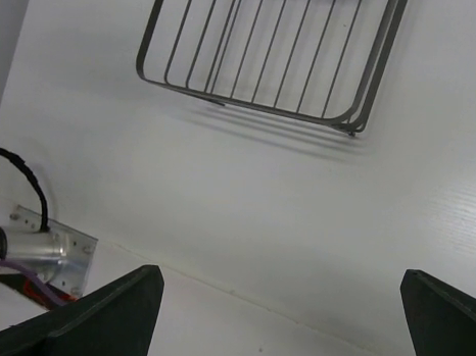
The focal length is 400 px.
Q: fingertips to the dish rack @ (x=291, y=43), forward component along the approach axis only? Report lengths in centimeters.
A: 37.1 centimetres
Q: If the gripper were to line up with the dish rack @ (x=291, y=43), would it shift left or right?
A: Right
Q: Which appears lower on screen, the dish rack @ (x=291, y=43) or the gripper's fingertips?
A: The gripper's fingertips
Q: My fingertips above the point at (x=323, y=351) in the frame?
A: Yes
